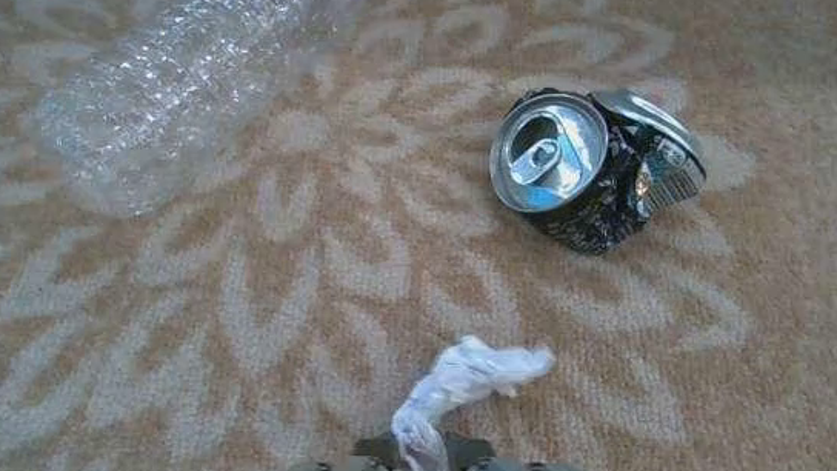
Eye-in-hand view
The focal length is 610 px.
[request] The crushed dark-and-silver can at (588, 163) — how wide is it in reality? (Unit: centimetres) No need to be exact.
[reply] Around 8 centimetres
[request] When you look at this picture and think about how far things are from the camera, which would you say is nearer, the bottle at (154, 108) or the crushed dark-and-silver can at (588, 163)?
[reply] The crushed dark-and-silver can
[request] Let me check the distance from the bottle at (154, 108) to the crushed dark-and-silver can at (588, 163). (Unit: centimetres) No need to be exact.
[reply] Around 21 centimetres
